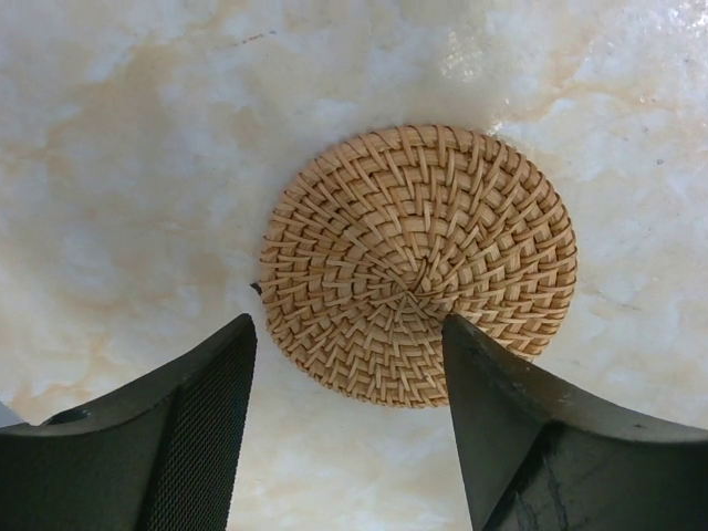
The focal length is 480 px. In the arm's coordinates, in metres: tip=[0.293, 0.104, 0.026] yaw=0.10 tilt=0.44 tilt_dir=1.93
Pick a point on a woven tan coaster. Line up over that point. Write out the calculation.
Woven tan coaster: pixel (420, 232)
Going straight down, the gripper lands at: (351, 315)
Offset right in the image ≈ 0.020 m
Offset up in the image ≈ 0.029 m
Image right, in the arm's axes = (cos(yaw), sin(yaw)) = (cos(0.10), sin(0.10)) = (0.995, 0.100)
Image up, in the arm's axes = (-sin(yaw), cos(yaw)) = (-0.100, 0.995)
Move = offset right · image right + offset up · image up = 0.020 · (0.995, 0.100) + 0.029 · (-0.100, 0.995) = (0.017, 0.031) m
Goal = tip + move = (0.293, 0.104) + (0.017, 0.031) = (0.310, 0.135) m
Distance to move = √(0.017² + 0.031²) = 0.035 m
Lined up before the move (within 0.02 m)? 0.035 ≥ 0.02, so no
